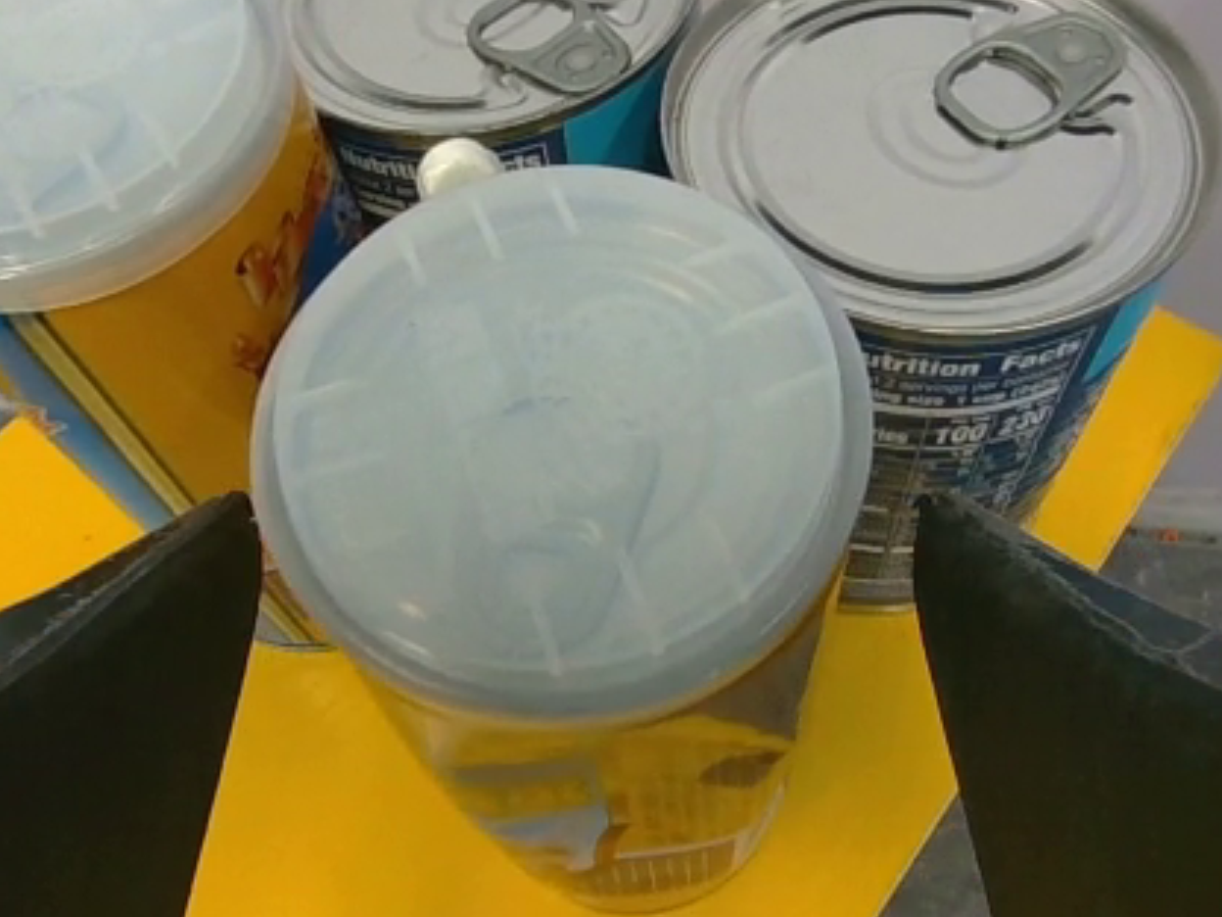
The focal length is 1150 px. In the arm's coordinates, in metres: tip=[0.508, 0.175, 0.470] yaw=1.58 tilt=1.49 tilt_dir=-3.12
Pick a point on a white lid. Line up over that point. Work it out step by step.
White lid: at (559, 451)
Spot straight below the gripper: (581, 532)
Gap right in the picture ≈ 0.001 m
Gap up in the picture ≈ -0.012 m (as if seen from straight overhead; perspective puts the point's pixel above the landing spot)
Picture right, in the arm's axes = (cos(yaw), sin(yaw)) = (cos(1.58), sin(1.58)) = (-0.009, 1.000)
Picture up, in the arm's axes = (-sin(yaw), cos(yaw)) = (-1.000, -0.009)
Move = gap right × picture right + gap up × picture up = 0.001 × (-0.009, 1.000) + (-0.012) × (-1.000, -0.009) = (0.012, 0.001) m
Goal = tip + move = (0.508, 0.175) + (0.012, 0.001) = (0.520, 0.176) m
Distance to move = √(0.012² + 0.001²) = 0.012 m
Lined up before moving (within 0.02 m)? 0.012 < 0.02, so yes
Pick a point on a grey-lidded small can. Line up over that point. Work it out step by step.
Grey-lidded small can: at (964, 121)
Spot straight below the gripper: (581, 532)
Gap right in the picture ≈ 0.061 m
Gap up in the picture ≈ 0.067 m
Picture right, in the arm's axes = (cos(yaw), sin(yaw)) = (cos(1.58), sin(1.58)) = (-0.009, 1.000)
Picture up, in the arm's axes = (-sin(yaw), cos(yaw)) = (-1.000, -0.009)
Move = gap right × picture right + gap up × picture up = 0.061 × (-0.009, 1.000) + 0.067 × (-1.000, -0.009) = (-0.068, 0.060) m
Goal = tip + move = (0.508, 0.175) + (-0.068, 0.060) = (0.440, 0.235) m
Distance to move = √((-0.068)² + 0.060²) = 0.091 m
Lined up before moving (within 0.02 m)? 0.091 ≥ 0.02, so no
